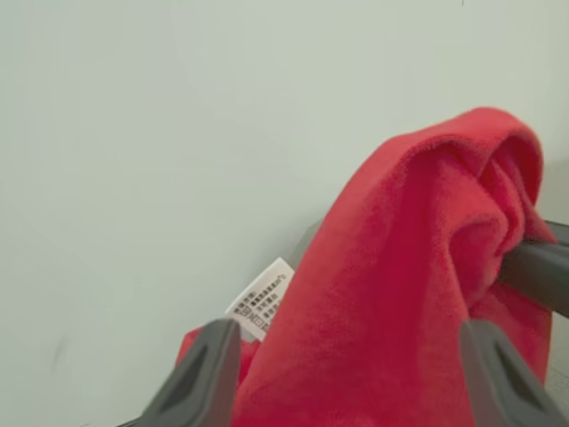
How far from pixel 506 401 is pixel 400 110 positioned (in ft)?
2.533

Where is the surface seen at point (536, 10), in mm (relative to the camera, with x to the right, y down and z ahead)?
(418, -338, 913)

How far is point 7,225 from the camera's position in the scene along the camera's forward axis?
574 millimetres

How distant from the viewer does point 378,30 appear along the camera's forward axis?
2.418 feet

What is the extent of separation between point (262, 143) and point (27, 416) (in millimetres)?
421

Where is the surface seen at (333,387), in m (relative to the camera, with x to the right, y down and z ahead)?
(0.012, 0.043, 0.136)

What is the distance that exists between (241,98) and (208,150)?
0.228 feet

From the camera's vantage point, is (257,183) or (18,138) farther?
(257,183)

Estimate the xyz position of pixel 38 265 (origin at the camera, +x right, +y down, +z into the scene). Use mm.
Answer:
(-250, 55, 609)

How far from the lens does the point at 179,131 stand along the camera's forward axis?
638mm

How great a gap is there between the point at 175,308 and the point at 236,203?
0.156 metres

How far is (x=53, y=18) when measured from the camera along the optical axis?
527 millimetres

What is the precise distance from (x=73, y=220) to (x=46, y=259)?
0.049m

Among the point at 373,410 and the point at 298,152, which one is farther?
the point at 298,152

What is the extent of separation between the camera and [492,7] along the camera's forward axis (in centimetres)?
84.4

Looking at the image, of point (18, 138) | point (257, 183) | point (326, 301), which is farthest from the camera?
point (257, 183)

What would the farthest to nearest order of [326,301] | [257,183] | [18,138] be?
1. [257,183]
2. [18,138]
3. [326,301]

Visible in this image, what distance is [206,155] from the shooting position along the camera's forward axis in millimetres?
668

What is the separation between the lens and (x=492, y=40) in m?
0.875

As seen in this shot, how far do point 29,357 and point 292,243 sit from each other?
0.352 metres

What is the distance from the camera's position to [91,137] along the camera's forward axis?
0.588m

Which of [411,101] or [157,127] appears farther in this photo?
[411,101]

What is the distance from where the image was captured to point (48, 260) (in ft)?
2.008
